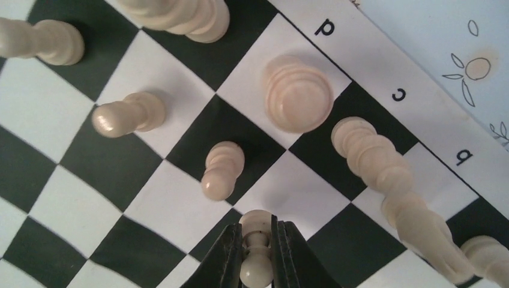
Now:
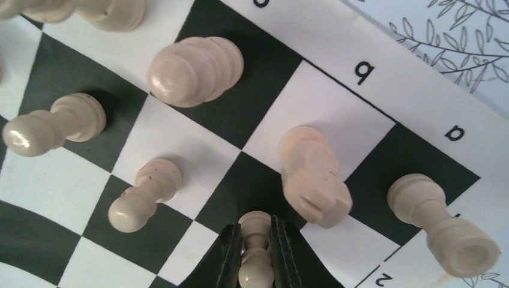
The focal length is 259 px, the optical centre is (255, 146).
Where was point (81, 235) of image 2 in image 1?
[187, 253]
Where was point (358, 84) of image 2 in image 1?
[456, 165]
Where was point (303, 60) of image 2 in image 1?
[418, 142]
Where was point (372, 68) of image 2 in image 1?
[470, 154]
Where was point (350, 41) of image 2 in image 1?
[458, 133]
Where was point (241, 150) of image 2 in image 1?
[350, 202]
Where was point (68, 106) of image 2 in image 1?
[230, 156]
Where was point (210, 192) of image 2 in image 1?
[315, 231]
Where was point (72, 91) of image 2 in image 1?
[221, 139]
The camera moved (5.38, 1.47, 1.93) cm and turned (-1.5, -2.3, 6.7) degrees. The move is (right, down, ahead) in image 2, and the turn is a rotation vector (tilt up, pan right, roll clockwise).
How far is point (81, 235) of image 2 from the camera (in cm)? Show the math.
Match in image 1: (187, 253)
Lens distortion: small
Corrected for the turn = (187, 253) rotated by (1.5, 2.3, -6.7) degrees = (211, 251)
Disparity in x = 211 − 81 = 130 px
Pixels from centre = 211 − 255 = -44 px
Depth = (focal length × move right − pixels from centre × move ahead) / disparity = (259 × 5.38 − (-44) × 1.93) / 130 = (1393.42 − (-84.92)) / 130 = 1478.34 / 130 = 11.4 cm
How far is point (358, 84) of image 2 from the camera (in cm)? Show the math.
Match in image 1: (456, 165)
Lens distortion: small
Corrected for the turn = (456, 165) rotated by (1.5, 2.3, -6.7) degrees = (474, 134)
Disparity in x = 474 − 358 = 116 px
Pixels from centre = 474 − 255 = 219 px
Depth = (focal length × move right − pixels from centre × move ahead) / disparity = (259 × 5.38 − 219 × 1.93) / 116 = (1393.42 − 422.67) / 116 = 970.75 / 116 = 8.4 cm
